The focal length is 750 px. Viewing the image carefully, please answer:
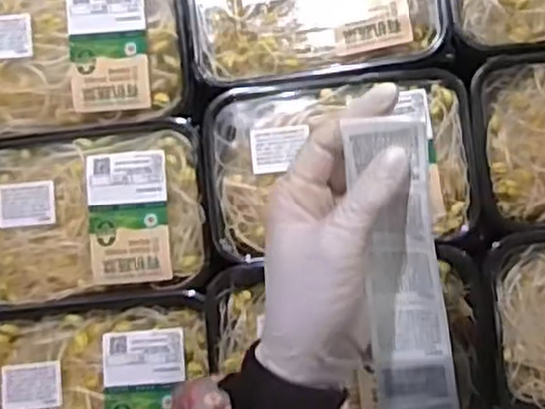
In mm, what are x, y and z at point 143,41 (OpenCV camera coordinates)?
(-88, -114, 550)

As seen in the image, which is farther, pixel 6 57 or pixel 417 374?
pixel 6 57

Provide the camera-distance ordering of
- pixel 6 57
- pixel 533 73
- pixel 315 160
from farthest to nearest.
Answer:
pixel 6 57, pixel 533 73, pixel 315 160

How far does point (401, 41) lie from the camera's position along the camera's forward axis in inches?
20.20

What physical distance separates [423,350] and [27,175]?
313 millimetres

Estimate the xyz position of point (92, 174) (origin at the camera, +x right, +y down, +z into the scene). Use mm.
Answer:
(-121, -21, 542)

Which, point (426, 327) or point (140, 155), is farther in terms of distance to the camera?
point (140, 155)

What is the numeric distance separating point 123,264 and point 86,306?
0.038m

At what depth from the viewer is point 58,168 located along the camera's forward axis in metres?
0.548

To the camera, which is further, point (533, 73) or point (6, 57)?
point (6, 57)

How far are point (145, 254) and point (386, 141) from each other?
0.225m

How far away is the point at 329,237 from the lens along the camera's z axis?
0.350 metres

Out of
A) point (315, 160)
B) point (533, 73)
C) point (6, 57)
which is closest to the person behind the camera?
point (315, 160)

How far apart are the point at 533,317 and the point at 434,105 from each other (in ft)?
0.519

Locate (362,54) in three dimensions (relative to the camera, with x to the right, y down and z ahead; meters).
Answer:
(0.062, -0.103, 0.517)

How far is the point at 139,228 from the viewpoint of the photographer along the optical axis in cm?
52.9

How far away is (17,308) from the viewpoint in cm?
54.3

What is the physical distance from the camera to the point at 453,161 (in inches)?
19.86

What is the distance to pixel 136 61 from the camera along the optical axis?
54.9 cm

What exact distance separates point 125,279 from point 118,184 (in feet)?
0.215

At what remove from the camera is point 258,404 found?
37.6 cm

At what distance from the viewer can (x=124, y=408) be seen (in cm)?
51.7

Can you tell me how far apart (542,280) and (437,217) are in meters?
0.081
